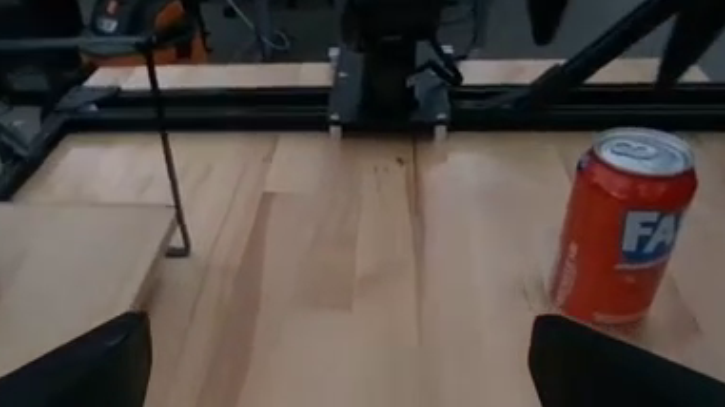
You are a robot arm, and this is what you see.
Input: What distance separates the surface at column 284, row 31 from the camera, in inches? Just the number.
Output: 126.3
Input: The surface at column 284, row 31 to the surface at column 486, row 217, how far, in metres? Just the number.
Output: 2.861
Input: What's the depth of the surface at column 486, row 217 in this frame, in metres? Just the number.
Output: 0.541
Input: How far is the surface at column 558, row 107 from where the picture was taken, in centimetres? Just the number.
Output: 66.8
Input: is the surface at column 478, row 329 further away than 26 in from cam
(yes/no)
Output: No
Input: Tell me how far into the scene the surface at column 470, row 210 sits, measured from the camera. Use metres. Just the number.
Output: 0.549
